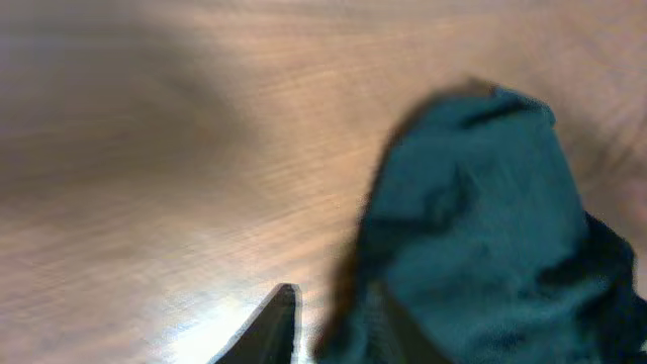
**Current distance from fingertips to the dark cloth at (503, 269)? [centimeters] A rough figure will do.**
22

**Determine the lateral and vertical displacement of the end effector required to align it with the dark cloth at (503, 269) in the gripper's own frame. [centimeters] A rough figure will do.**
right by 14, then down by 10

